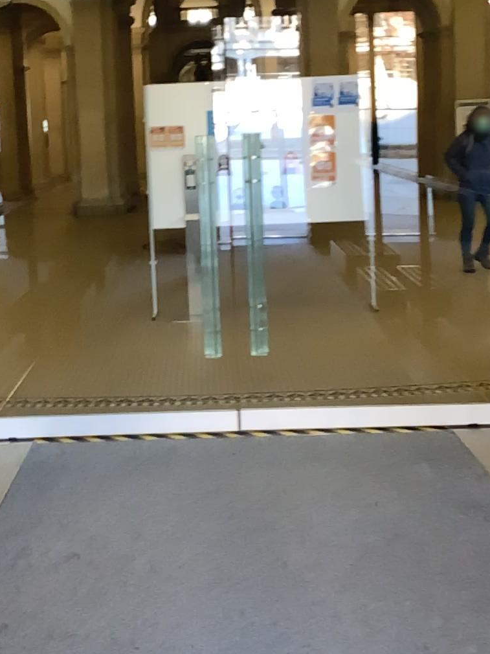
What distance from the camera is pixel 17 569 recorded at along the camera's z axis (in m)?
3.77

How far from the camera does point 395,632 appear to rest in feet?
10.8

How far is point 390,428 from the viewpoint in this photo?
5.07 m

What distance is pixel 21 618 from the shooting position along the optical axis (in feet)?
11.2

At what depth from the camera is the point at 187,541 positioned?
4.01 meters

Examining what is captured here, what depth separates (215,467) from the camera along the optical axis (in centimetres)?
478

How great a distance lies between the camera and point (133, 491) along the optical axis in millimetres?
4532
